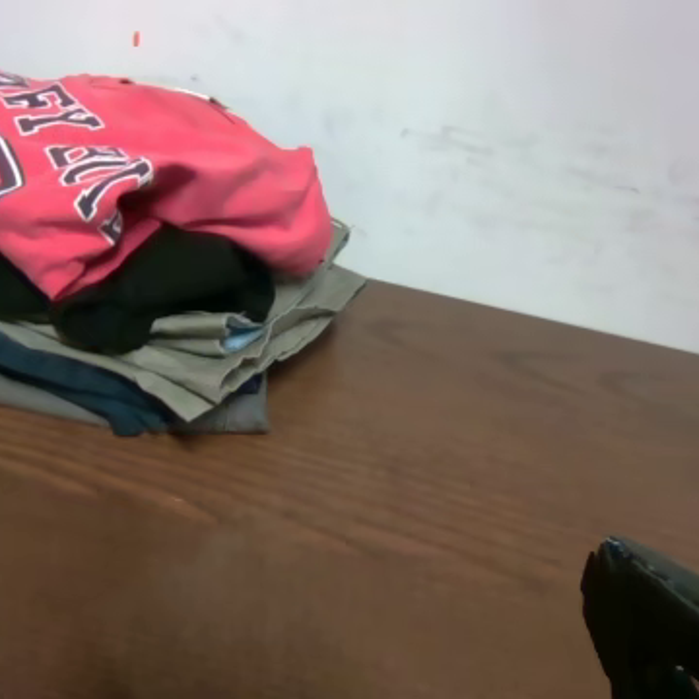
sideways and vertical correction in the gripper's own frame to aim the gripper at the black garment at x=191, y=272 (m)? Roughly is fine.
You'd move 0.05 m left and 0.04 m down.
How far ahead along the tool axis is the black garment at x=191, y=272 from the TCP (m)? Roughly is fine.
That'd be 0.26 m.
